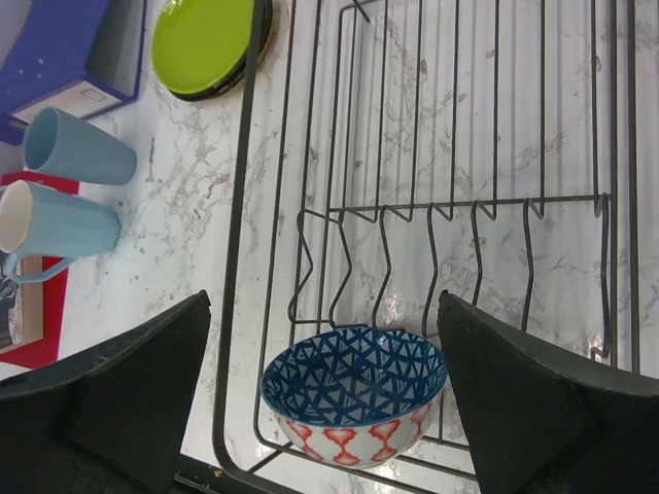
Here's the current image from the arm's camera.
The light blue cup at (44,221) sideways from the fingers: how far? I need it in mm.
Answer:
Left: 306 millimeters
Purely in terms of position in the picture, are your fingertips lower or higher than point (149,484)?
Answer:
Higher
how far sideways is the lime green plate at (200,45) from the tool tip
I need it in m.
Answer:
Left: 0.142 meters
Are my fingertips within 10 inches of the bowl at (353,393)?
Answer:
Yes
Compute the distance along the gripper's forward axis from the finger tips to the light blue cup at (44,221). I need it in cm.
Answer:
Around 22.6 centimeters
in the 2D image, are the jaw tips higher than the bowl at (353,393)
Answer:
Yes
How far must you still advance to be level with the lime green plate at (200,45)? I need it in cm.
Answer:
Around 39.5 centimeters
